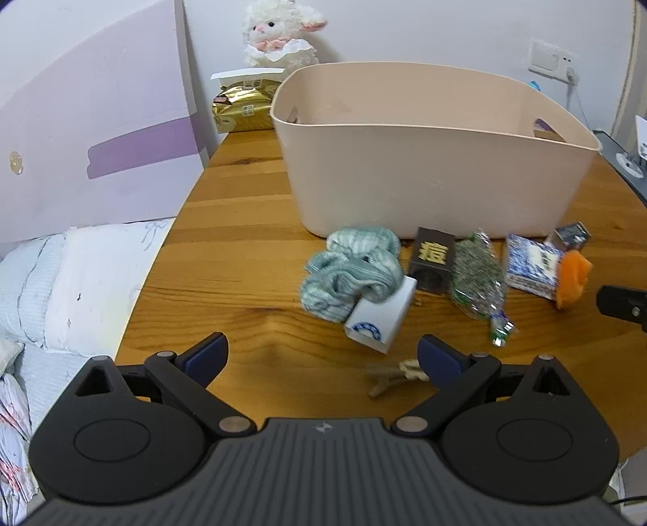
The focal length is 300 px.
<question>Give the depth of the surface at (229, 125) relative to the camera. Use cm. Digits only.</question>
<answer>45.0</answer>
<question>How far back is the surface at (477, 115) relative to the surface at (139, 391), as seen by the camera, in cm? Digits only.</question>
<answer>24.7</answer>
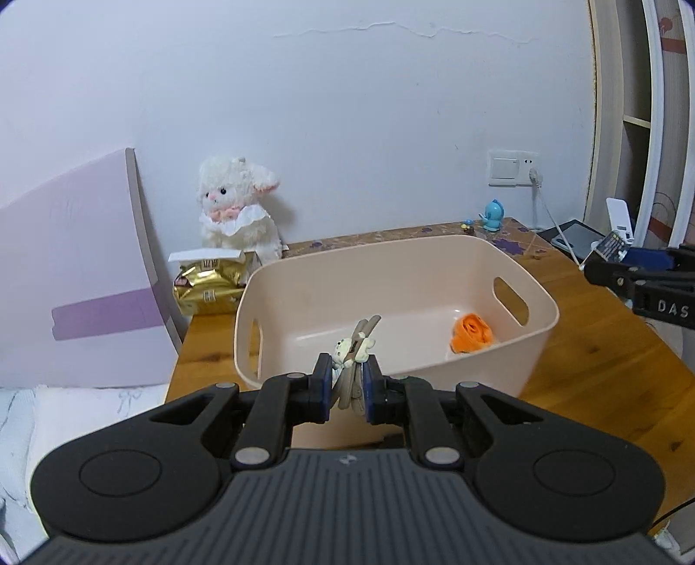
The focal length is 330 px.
<question>Give the depth of the surface at (360, 33) relative to the camera. Use cm. Digits only.</question>
<answer>49.9</answer>
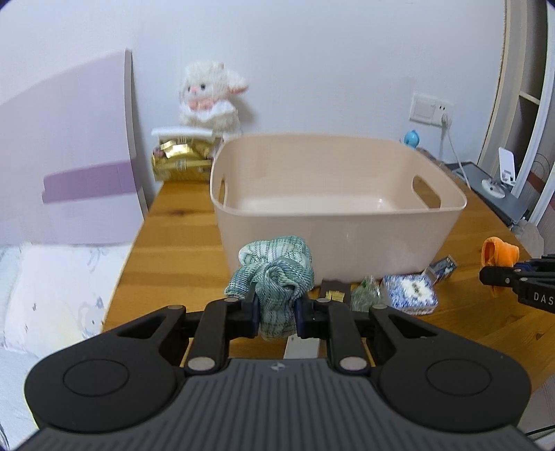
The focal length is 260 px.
<question>Give the depth of the surface at (79, 211) relative to the camera. Use cm. Digits only.</question>
<answer>60.2</answer>
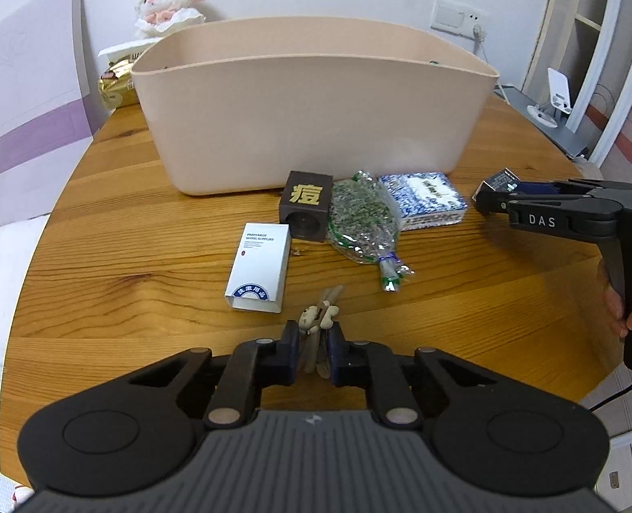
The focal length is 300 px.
<question>Give the depth of the surface at (398, 4) relative to the camera. Use cm. Digits only.</question>
<answer>48.8</answer>
